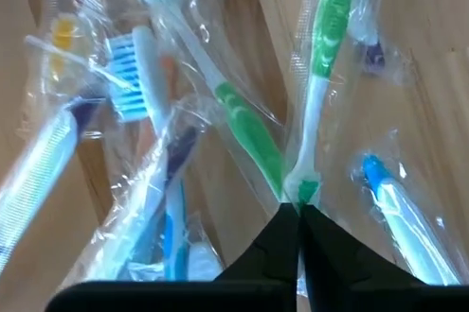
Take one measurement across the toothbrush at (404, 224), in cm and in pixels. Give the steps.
True size ≈ 1.4 cm
Edge pixels: (391, 232), (423, 214)
Size in the image = √((423 − 391)² + (232 − 214)²) = 37 px
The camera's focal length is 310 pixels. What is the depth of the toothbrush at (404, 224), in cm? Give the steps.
Distance = focal length × true size ÷ size in the image = 310 × 1.4 ÷ 37 = 11.7 cm
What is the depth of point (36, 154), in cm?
9.6
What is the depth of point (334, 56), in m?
0.114
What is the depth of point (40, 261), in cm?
11.6
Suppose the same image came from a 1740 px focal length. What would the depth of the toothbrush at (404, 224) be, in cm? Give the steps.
Distance = focal length × true size ÷ size in the image = 1740 × 1.4 ÷ 37 = 65.8 cm
